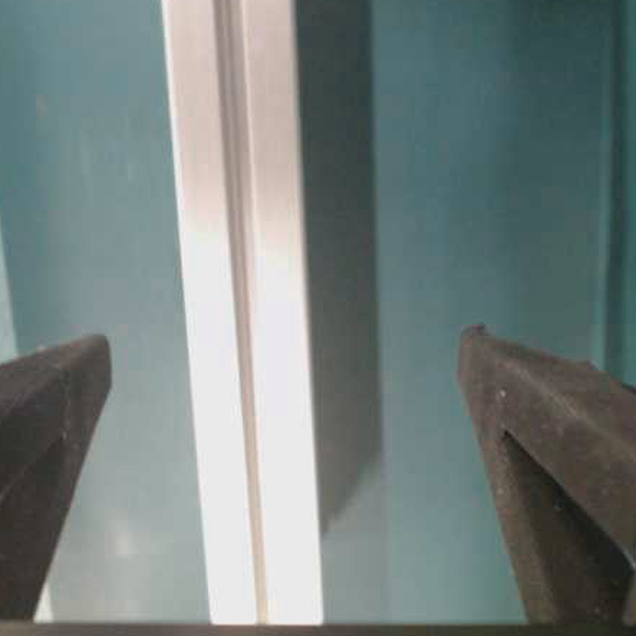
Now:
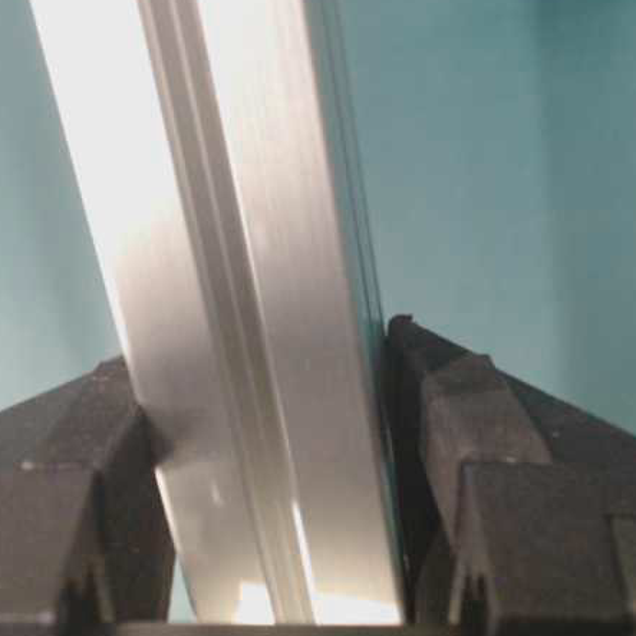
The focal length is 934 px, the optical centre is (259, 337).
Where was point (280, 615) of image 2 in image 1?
out of view
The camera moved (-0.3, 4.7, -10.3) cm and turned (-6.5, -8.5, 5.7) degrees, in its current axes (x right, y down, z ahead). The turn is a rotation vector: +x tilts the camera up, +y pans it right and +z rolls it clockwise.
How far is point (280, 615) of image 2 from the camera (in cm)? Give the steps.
Match in image 1: out of view, so can't triangulate
Depth ≈ 12.9 cm
